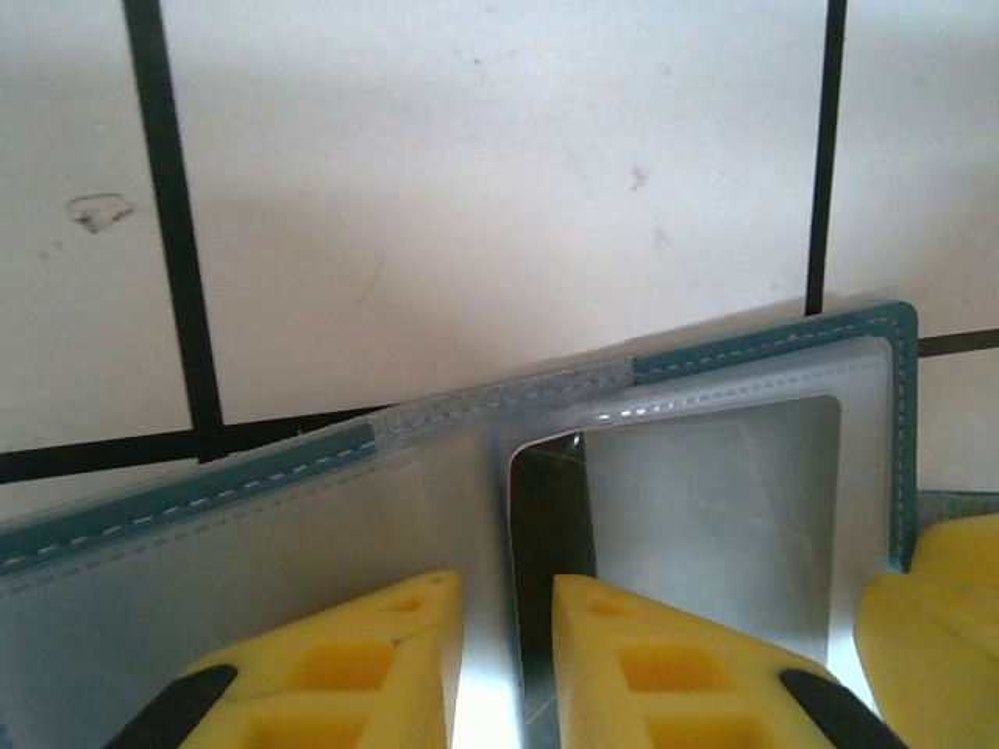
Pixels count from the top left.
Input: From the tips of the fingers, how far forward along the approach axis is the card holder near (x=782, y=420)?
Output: 2.3 cm.
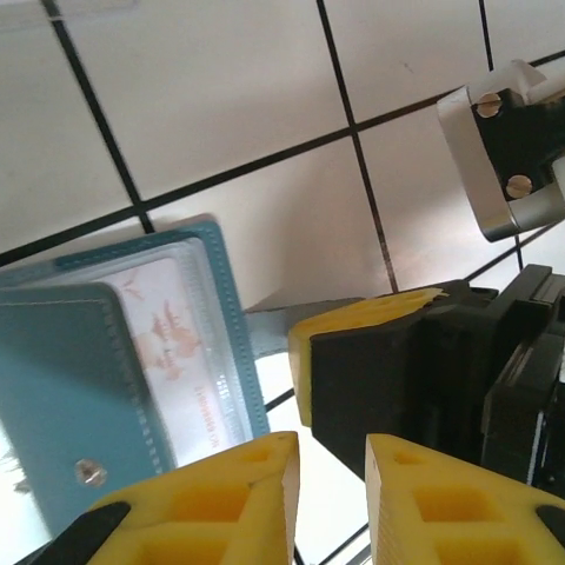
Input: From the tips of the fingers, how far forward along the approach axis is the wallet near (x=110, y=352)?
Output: 2.5 cm.
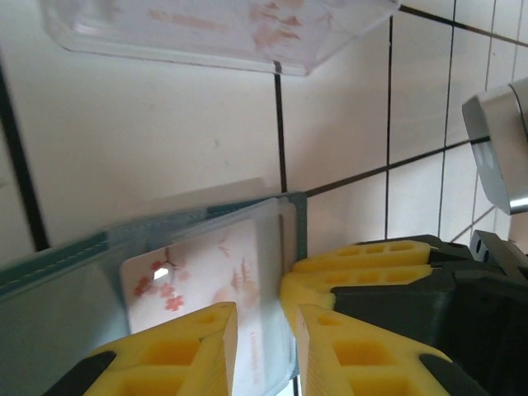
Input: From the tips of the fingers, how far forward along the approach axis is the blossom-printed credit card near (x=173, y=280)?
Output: 2.0 cm.
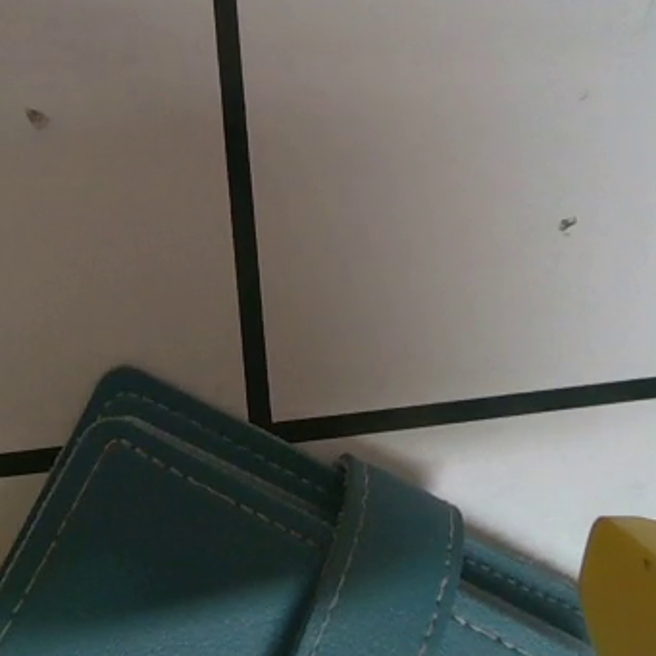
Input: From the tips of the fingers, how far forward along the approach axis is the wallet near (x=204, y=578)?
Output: 1.1 cm.
